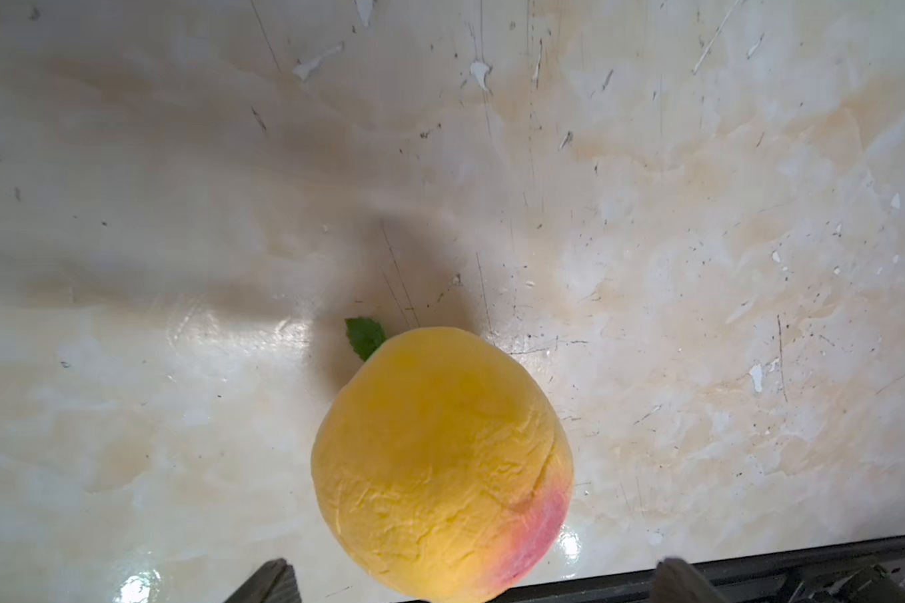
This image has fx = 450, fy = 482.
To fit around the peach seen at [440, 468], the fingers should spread 69 millimeters.
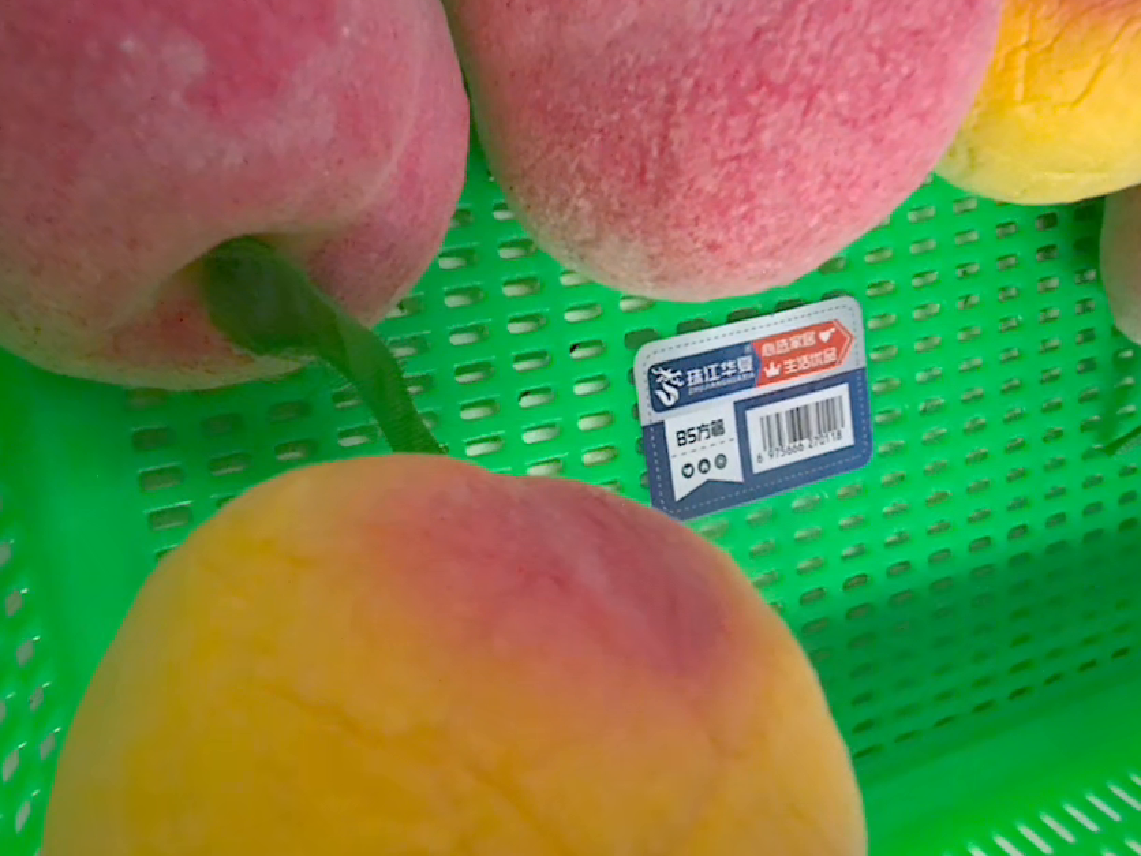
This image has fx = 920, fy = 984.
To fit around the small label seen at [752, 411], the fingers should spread 34 millimeters.
